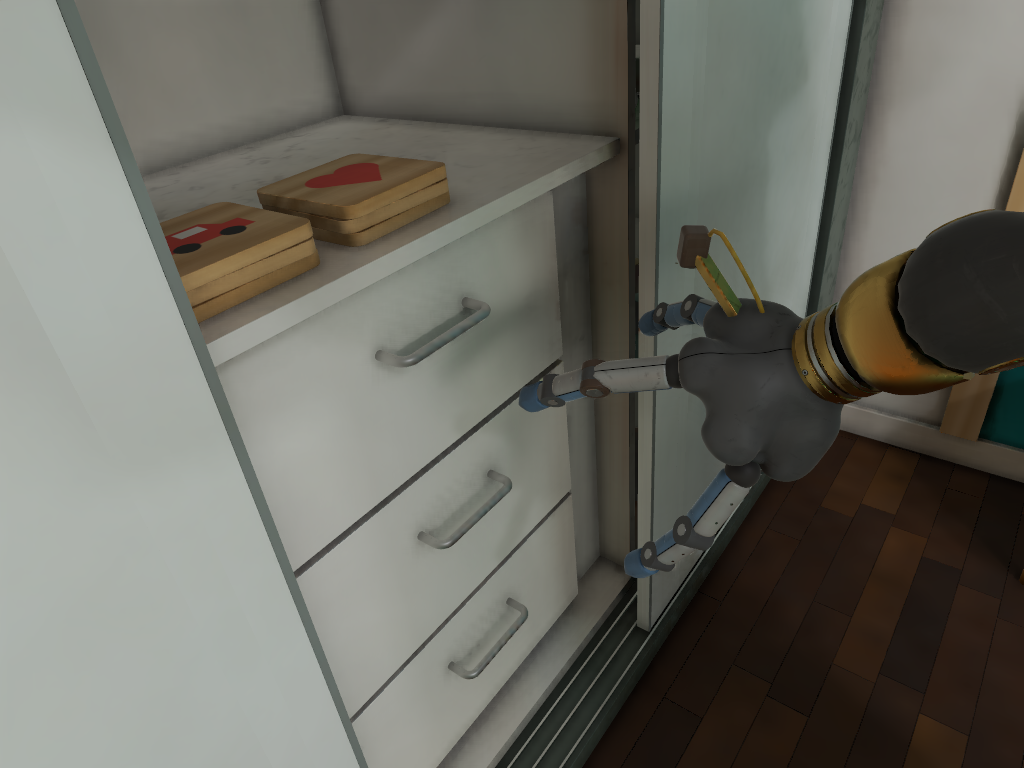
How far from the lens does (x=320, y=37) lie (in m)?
1.011

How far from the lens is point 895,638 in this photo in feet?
3.611

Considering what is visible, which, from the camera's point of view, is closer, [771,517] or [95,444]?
[95,444]

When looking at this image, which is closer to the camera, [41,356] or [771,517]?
[41,356]

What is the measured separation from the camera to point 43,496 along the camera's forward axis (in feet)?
1.135

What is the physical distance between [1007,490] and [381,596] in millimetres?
1256

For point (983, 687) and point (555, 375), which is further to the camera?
point (983, 687)

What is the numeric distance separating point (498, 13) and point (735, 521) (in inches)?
37.11

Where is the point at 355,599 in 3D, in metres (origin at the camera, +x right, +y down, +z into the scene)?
(-0.157, 0.216, 0.697)

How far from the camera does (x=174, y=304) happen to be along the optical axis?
0.373 meters

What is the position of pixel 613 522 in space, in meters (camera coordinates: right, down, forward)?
(0.169, 0.230, 1.157)

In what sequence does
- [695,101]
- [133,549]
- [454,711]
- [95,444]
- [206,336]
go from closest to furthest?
[95,444] → [133,549] → [206,336] → [695,101] → [454,711]

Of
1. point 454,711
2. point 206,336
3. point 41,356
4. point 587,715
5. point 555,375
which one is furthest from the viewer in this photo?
point 587,715

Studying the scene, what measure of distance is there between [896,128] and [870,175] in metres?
0.089

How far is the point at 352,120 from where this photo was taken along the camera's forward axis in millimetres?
1035

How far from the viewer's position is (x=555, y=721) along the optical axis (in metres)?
0.997

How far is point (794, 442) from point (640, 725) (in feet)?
2.427

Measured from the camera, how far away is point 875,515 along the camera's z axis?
1.322 m

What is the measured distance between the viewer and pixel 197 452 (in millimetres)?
408

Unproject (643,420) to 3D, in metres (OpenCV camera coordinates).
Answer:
(0.167, 0.046, 0.884)

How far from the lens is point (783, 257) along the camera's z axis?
3.714 feet

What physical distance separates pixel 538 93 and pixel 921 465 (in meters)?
1.121

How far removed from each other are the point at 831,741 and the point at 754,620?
21.3cm
